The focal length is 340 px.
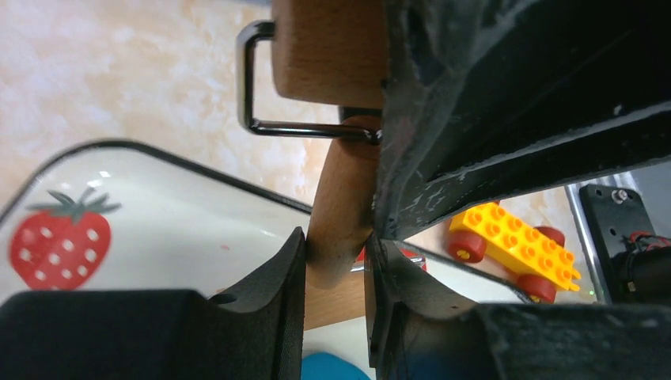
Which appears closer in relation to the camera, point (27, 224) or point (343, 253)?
point (343, 253)

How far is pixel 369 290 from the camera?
116mm

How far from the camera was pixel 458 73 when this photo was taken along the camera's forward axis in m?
0.041

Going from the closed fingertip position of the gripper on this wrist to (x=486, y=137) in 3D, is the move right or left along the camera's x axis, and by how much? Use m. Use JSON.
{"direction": "right", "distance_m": 0.030}

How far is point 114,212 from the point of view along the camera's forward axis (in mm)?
211

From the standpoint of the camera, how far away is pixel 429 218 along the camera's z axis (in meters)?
0.097

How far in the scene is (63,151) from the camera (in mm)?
214

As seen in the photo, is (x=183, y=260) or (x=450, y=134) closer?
(x=450, y=134)

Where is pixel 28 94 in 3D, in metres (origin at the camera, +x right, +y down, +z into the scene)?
(-0.210, -0.064, 0.227)

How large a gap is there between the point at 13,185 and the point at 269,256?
0.519ft

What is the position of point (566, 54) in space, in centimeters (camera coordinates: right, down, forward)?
(3.7, -2.2, 5.6)

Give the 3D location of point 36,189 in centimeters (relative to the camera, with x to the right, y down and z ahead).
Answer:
(-18.5, 0.0, 20.5)

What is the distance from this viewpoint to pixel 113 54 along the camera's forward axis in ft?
0.843

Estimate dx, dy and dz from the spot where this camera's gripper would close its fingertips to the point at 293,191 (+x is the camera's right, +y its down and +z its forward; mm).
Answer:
(-35, -18, 104)

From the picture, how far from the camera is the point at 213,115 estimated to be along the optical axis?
0.260 metres

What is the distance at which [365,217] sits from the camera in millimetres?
110

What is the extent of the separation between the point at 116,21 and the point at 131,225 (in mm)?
173

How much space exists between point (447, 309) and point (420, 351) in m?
0.014

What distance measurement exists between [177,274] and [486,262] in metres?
0.225

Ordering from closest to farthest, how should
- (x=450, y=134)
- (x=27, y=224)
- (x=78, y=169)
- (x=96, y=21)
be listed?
(x=450, y=134), (x=27, y=224), (x=78, y=169), (x=96, y=21)

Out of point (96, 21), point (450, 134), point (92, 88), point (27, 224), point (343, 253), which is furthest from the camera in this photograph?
point (96, 21)

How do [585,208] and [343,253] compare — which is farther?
[585,208]

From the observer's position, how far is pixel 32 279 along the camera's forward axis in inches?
7.32

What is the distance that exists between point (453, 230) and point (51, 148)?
283 mm

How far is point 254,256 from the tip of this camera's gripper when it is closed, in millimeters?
97

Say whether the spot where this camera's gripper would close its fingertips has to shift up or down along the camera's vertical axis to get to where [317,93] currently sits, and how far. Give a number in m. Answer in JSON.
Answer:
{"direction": "up", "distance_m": 0.037}

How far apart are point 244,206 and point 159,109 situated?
9.8 cm
